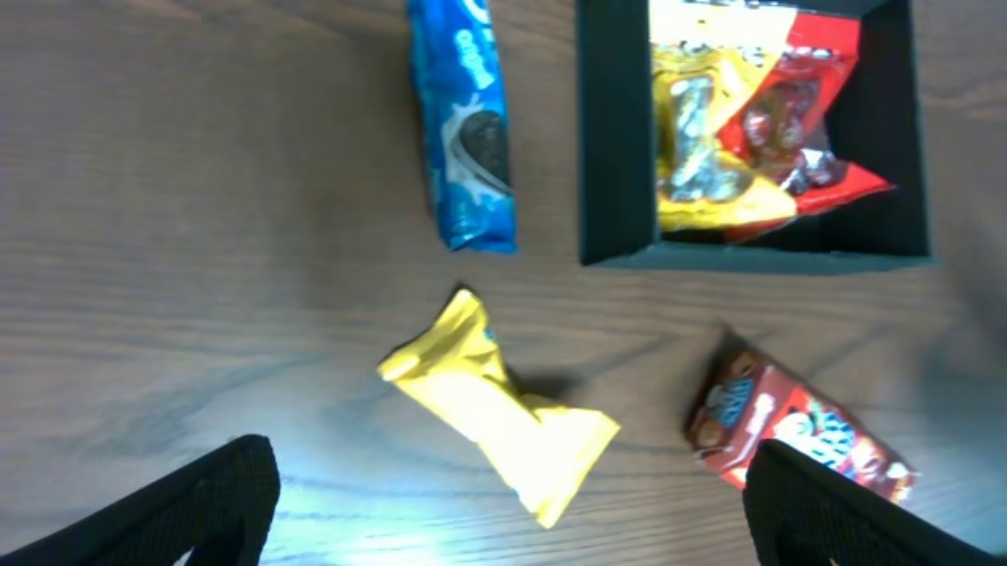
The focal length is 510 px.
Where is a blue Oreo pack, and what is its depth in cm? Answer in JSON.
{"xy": [457, 62], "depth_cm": 27.0}
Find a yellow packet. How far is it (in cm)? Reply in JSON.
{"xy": [543, 439], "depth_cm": 27.2}
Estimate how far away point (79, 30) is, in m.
0.252
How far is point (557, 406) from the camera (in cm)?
27.8
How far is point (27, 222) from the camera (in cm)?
23.9
